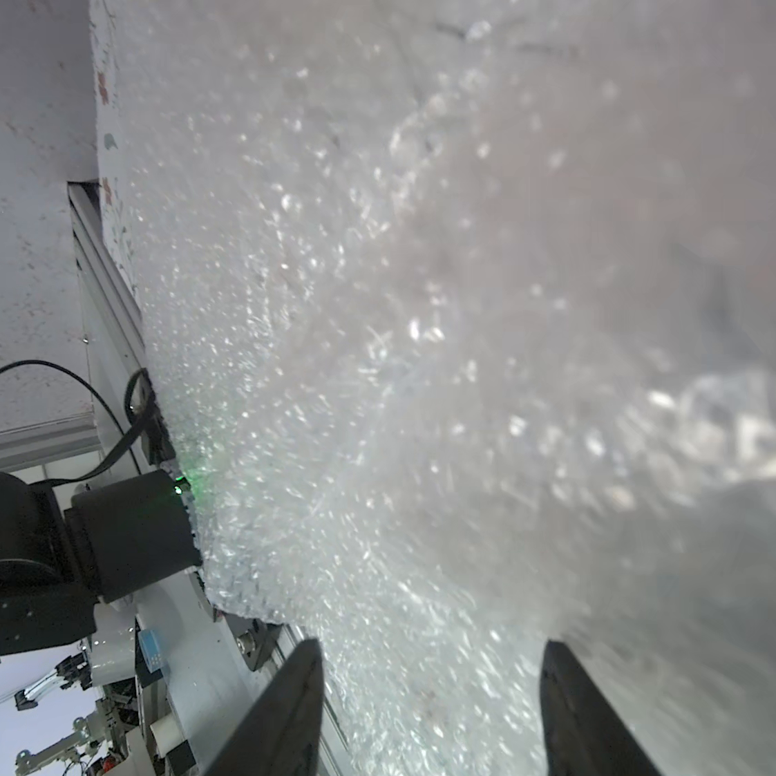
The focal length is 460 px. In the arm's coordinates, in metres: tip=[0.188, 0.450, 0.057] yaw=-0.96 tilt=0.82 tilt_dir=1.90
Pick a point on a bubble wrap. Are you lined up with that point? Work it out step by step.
Bubble wrap: at (618, 300)
Where the gripper would land, going straight down: (531, 593)
Error right in the picture ≈ 0.017 m
Error up in the picture ≈ 0.068 m
Picture right, in the arm's axes = (cos(yaw), sin(yaw)) = (cos(-0.96), sin(-0.96)) = (0.574, -0.819)
Picture up, in the arm's axes = (-sin(yaw), cos(yaw)) = (0.819, 0.574)
Move = error right × picture right + error up × picture up = 0.017 × (0.574, -0.819) + 0.068 × (0.819, 0.574) = (0.065, 0.025) m
New position = tip + move = (0.188, 0.450) + (0.065, 0.025) = (0.253, 0.475) m
Distance to move = √(0.065² + 0.025²) = 0.070 m
Lined up (within 0.02 m)? 0.070 ≥ 0.02, so no
